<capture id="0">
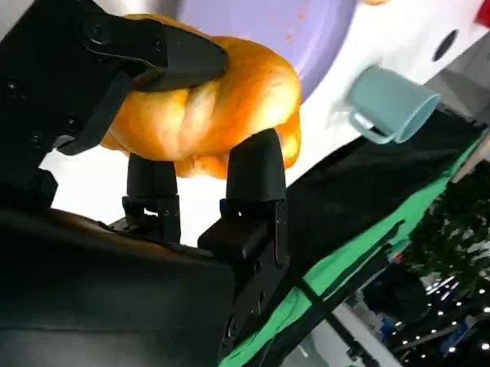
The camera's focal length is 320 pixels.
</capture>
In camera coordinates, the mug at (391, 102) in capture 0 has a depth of 40.8 centimeters.
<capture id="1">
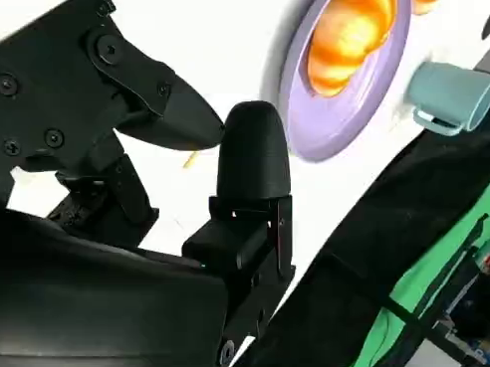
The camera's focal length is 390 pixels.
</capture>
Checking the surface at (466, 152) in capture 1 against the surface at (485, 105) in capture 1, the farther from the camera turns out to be the surface at (466, 152) in capture 1.
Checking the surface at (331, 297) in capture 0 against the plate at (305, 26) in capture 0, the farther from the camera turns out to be the surface at (331, 297) in capture 0.
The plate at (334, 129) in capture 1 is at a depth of 43.2 centimeters.
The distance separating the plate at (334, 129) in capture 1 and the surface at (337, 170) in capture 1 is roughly 9.0 centimeters.
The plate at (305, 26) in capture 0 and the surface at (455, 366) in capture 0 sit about 574.6 centimeters from each other.
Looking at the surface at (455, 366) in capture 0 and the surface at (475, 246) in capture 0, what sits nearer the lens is the surface at (475, 246) in capture 0.
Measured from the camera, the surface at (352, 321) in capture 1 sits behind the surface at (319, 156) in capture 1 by 34.7 centimeters.
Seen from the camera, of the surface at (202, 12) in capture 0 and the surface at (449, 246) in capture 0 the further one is the surface at (449, 246) in capture 0.
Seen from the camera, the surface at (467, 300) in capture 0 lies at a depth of 404.8 centimeters.
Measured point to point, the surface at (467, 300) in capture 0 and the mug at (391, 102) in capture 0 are 479.9 centimeters apart.
